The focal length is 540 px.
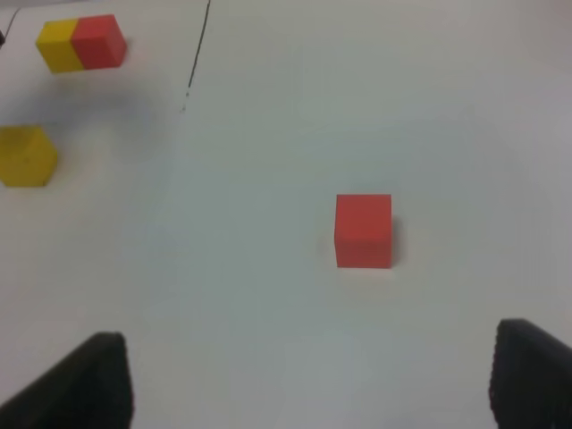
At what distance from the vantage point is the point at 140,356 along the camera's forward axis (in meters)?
0.380

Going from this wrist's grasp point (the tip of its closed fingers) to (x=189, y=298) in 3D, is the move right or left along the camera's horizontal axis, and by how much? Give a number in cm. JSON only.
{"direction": "left", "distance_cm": 7.5}

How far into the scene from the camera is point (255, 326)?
0.385m

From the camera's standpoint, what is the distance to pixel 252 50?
0.588m

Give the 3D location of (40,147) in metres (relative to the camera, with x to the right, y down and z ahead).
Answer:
(-0.219, -0.060, 0.487)

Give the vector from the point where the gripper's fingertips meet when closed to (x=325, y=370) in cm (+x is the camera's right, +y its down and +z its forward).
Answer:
(2.2, 7.2, 24.0)

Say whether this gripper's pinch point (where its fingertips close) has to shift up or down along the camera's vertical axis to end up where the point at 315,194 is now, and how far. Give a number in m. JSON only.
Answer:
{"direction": "up", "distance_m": 0.047}

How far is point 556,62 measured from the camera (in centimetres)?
52.4

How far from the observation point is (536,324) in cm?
36.4

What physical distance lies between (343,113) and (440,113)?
8.7 cm

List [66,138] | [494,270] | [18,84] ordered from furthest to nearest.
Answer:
1. [18,84]
2. [66,138]
3. [494,270]

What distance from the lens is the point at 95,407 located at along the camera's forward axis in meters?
0.101

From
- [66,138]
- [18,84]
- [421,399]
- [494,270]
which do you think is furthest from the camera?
[18,84]

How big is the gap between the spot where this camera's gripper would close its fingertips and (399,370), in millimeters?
255

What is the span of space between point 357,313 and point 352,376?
4.6cm

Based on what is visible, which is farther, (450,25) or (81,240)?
(450,25)

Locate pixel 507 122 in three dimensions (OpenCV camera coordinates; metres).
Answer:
(0.192, -0.081, 0.482)

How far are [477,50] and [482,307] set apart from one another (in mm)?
290

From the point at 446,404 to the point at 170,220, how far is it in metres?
0.253

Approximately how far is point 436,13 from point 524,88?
0.145m

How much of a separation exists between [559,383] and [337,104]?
44.9 cm

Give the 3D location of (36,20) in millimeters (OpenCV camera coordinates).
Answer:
(-308, -239, 673)

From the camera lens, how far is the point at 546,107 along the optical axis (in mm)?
487

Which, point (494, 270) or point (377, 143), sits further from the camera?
point (377, 143)

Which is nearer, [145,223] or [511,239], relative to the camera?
[511,239]

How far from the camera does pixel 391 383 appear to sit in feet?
1.149

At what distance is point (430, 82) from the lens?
52.5cm
